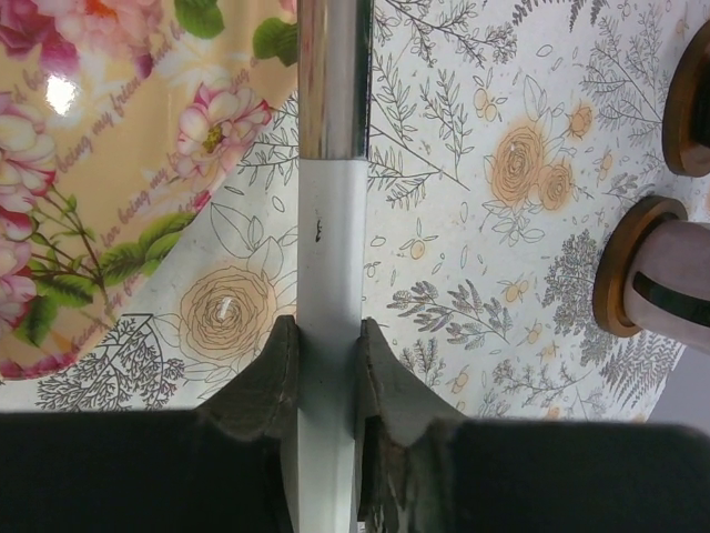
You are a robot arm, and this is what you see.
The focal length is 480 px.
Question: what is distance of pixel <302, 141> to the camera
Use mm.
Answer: 107mm.

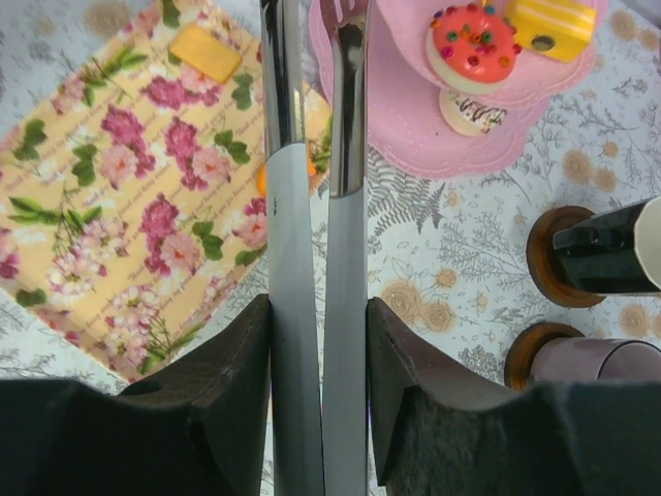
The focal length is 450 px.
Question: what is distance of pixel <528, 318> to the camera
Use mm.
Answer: 460mm.

